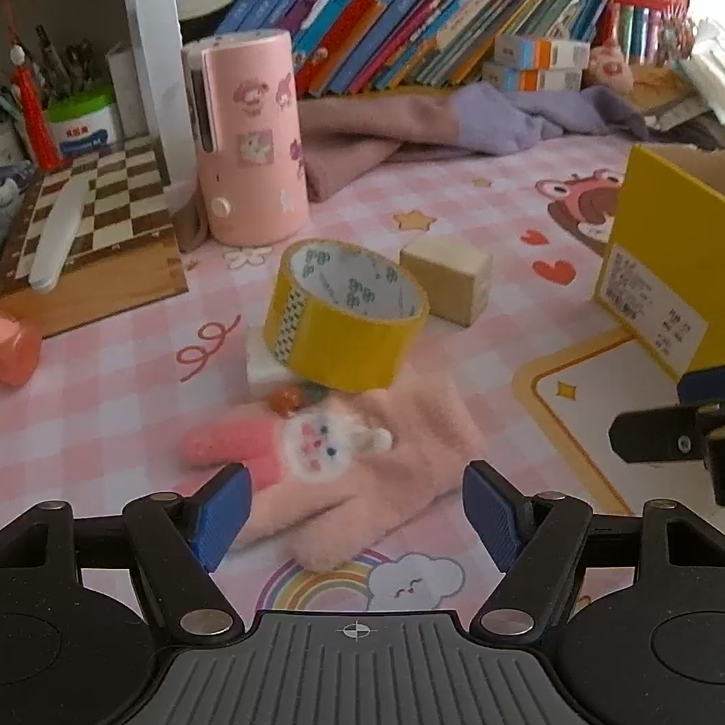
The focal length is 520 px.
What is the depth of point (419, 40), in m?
0.576
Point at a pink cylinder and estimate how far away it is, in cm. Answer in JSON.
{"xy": [254, 135], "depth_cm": 34.0}
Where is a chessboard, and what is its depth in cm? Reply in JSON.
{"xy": [103, 218], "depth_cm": 36.1}
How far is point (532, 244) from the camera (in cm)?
39.5
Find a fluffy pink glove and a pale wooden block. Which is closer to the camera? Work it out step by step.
Fluffy pink glove: pixel (357, 458), depth ≈ 24.2 cm
Pale wooden block: pixel (447, 276), depth ≈ 30.7 cm
Depths: 24.2 < 30.7
Answer: fluffy pink glove
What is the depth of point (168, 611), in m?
0.062
